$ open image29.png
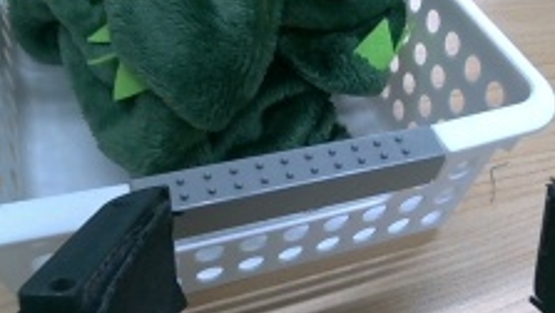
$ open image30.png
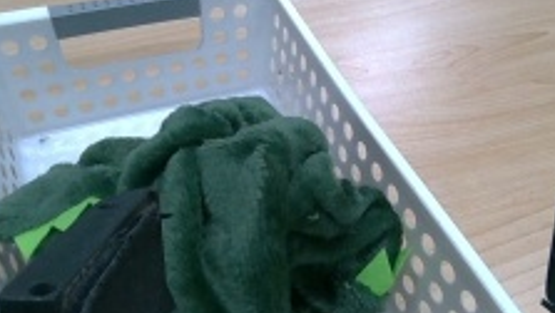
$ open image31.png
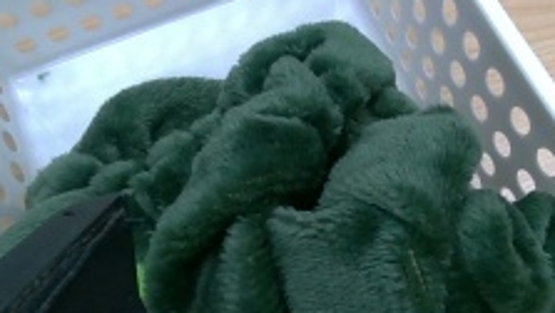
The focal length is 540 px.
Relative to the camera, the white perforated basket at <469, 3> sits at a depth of 6.2 in.
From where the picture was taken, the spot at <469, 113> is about 6.9 in away.
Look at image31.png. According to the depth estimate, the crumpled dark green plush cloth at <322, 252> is 3.9 in from the camera.
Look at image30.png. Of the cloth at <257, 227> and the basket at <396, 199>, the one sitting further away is the basket.
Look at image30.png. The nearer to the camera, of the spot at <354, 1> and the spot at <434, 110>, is the spot at <434, 110>.
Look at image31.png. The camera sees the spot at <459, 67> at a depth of 6.8 in.
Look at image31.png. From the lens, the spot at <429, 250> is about 3.7 in away.
